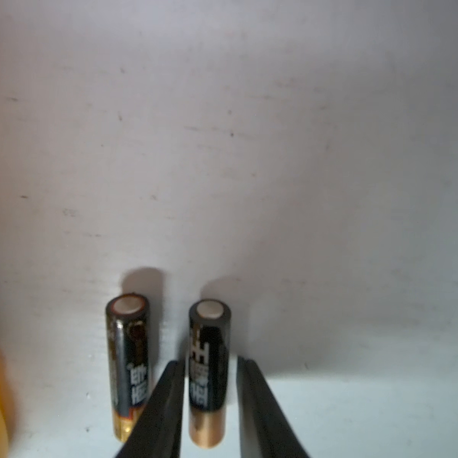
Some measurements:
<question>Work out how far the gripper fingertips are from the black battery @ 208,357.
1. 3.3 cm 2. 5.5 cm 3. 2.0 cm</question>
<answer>3. 2.0 cm</answer>
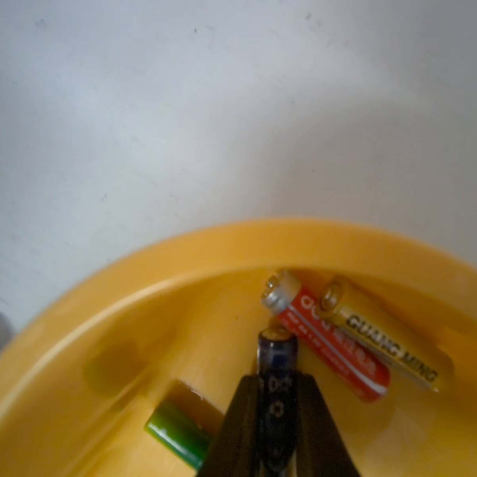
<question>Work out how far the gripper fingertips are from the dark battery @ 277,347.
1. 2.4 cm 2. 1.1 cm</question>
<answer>1. 2.4 cm</answer>
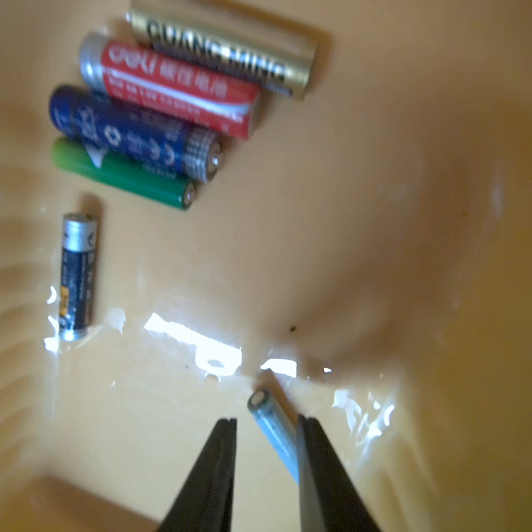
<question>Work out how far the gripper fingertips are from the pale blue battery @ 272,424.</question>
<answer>1.6 cm</answer>
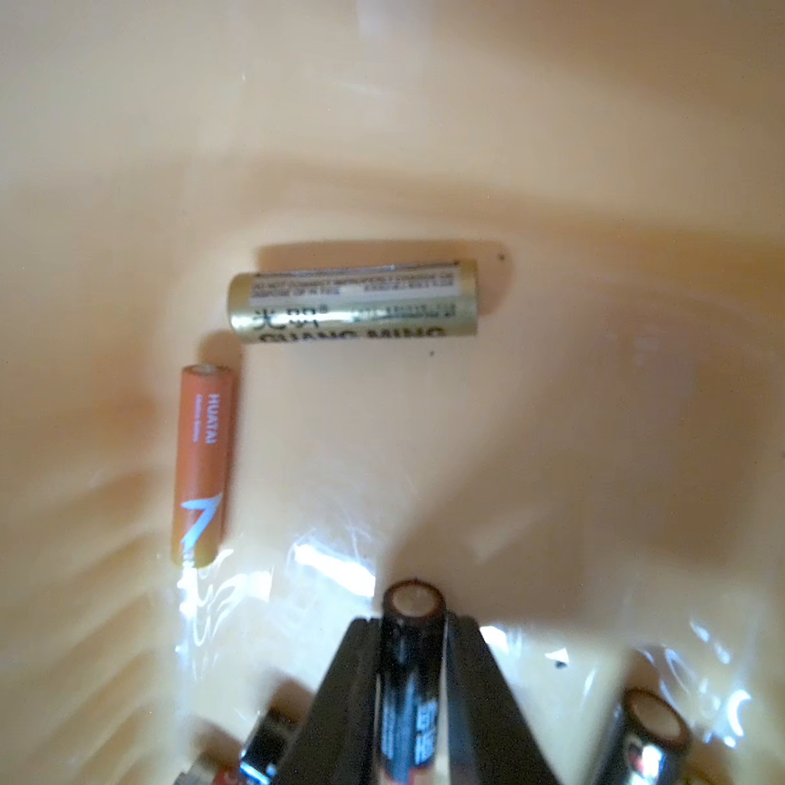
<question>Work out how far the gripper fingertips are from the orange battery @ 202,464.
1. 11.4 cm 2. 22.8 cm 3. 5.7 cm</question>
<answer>3. 5.7 cm</answer>
